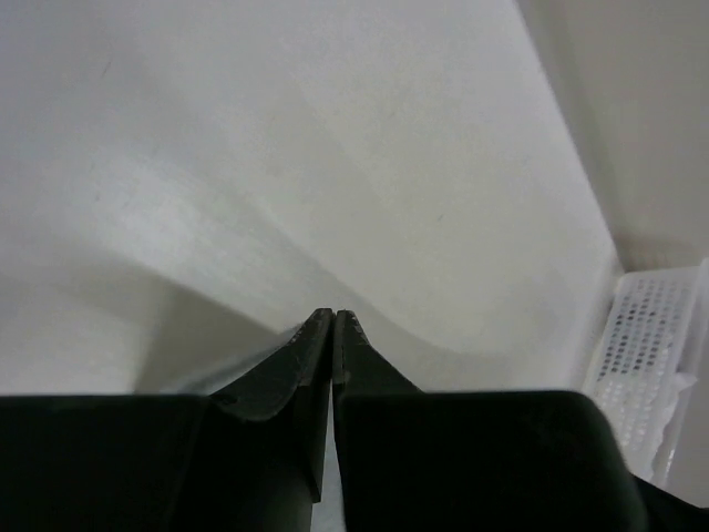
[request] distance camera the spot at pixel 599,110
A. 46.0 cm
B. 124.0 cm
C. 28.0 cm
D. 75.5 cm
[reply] A. 46.0 cm
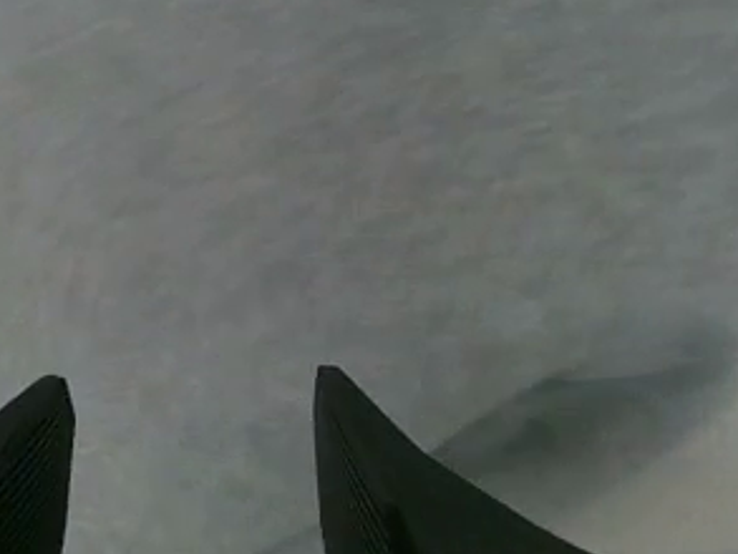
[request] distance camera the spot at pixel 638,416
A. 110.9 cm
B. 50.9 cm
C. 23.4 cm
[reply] C. 23.4 cm
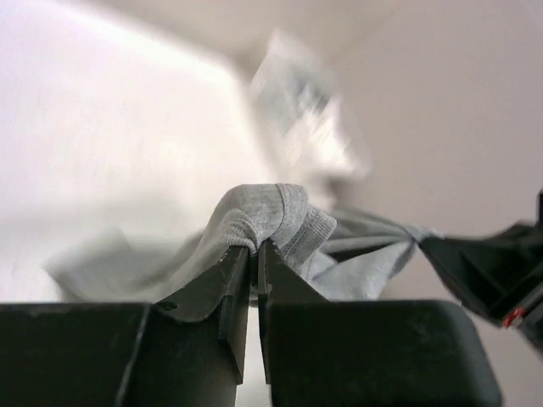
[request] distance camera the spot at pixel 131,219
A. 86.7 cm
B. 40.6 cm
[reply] B. 40.6 cm
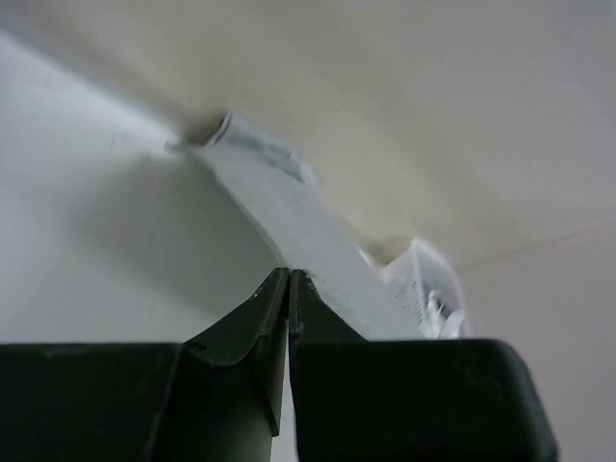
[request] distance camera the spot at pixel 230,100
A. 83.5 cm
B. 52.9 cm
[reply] B. 52.9 cm
